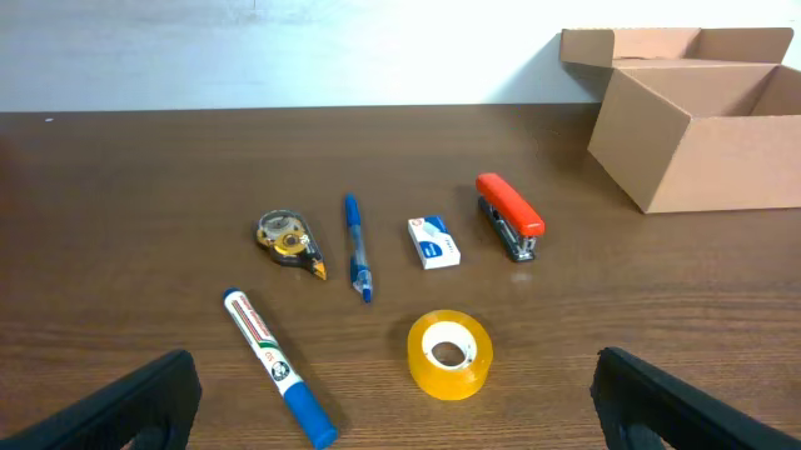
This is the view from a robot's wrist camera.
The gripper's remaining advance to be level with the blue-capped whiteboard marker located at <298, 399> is 9.7 centimeters.
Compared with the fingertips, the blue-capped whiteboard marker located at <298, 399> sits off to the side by 6.0 centimeters left.
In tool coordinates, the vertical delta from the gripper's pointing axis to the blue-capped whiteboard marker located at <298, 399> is 12.3 centimeters down.
